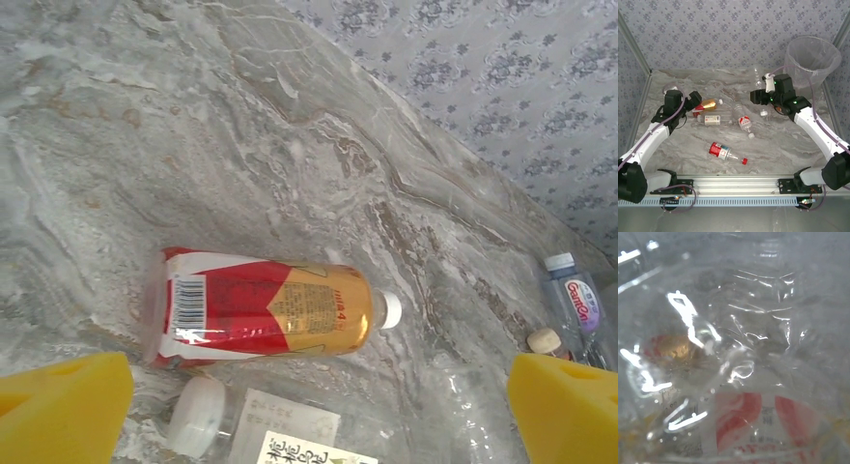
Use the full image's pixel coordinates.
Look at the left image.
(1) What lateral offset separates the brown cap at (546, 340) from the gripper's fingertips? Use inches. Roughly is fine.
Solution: 10 in to the right to line up with the brown cap at (546, 340).
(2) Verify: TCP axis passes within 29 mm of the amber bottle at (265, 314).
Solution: No
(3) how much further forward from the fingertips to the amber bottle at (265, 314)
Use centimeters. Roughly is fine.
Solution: 10 cm from the fingertips.
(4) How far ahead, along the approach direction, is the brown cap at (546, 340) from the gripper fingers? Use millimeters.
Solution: Estimated 267 mm.
